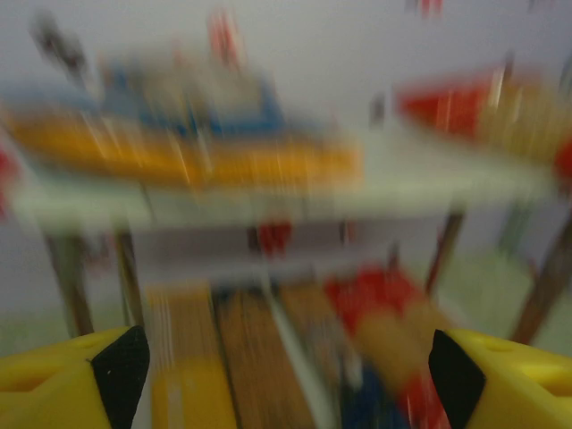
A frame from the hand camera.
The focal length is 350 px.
How far across, left or right, is the shelf leg @ (552, 281) from the jaws?
[1] right by 29cm
[2] left by 29cm
[1] right by 29cm
How far forward, along the gripper's axis, is the shelf leg @ (552, 281) from the tips of the jaws?
[1] 24cm
[2] 14cm
[1] 24cm
